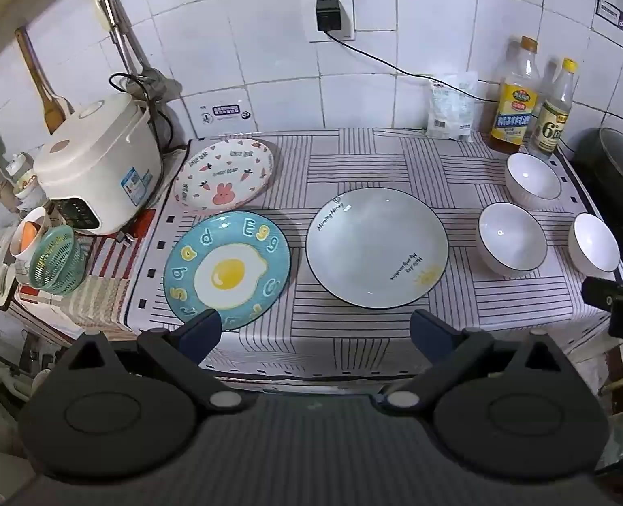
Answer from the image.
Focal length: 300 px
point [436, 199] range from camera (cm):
48.5
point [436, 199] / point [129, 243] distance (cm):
57.3
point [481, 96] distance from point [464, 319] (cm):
47.5
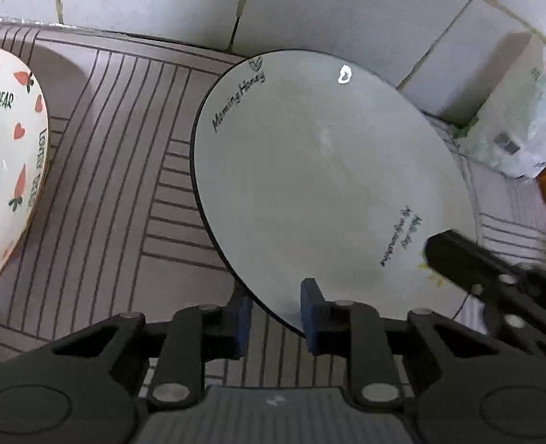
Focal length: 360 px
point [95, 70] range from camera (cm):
21.9
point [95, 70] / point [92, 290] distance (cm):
15.6
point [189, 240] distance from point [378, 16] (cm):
20.4
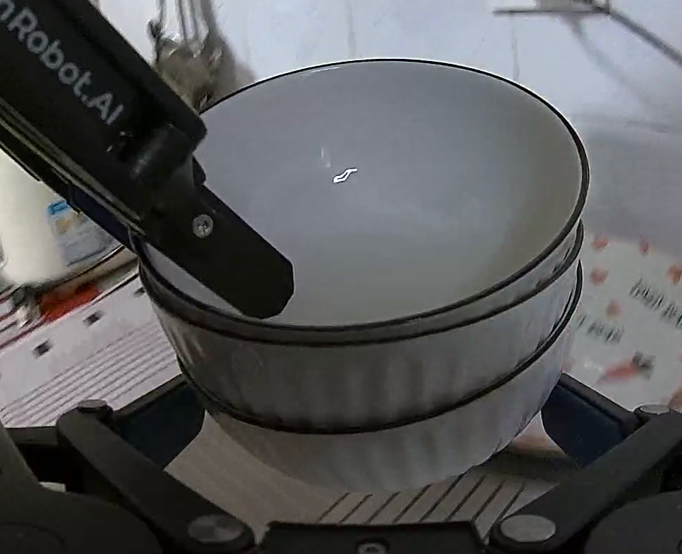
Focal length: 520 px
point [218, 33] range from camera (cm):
57.0
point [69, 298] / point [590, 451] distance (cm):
55.4
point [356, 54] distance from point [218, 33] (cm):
21.7
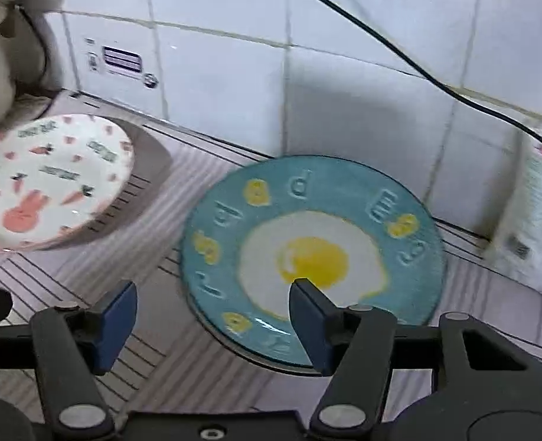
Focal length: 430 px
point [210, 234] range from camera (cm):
34.2
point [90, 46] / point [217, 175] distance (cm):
24.1
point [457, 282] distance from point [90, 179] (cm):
36.1
